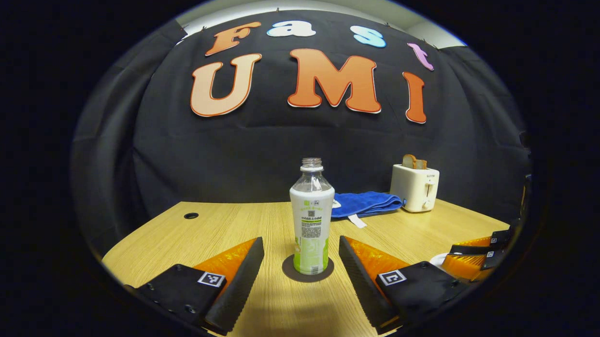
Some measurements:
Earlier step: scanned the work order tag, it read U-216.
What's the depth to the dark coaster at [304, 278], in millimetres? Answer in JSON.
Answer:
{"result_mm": 186}
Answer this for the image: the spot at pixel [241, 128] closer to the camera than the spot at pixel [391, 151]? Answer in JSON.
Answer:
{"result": true}
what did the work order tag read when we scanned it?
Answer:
U-216
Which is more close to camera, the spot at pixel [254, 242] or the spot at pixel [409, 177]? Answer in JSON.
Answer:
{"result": "spot at pixel [254, 242]"}
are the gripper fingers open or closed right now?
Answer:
They're open, with a gap between them.
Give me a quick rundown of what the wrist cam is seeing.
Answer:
A bottle stands on a dark round mat on a light wood table, between two orange and black gripper fingers with printed markers. Behind it are a blue cloth and a small cream toaster. A black curtain with large letters on it covers the back.
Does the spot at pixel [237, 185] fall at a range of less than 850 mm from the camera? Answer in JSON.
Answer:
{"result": true}
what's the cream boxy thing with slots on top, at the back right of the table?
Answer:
It's a toaster.
